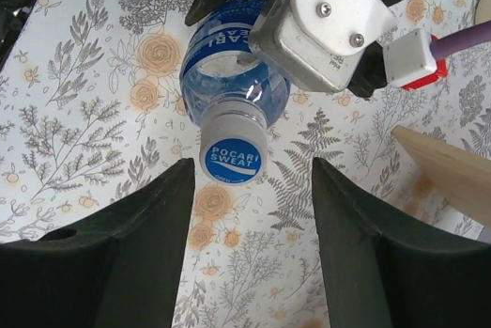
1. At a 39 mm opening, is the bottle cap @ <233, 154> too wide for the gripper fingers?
no
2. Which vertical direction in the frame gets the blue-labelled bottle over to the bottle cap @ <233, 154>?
down
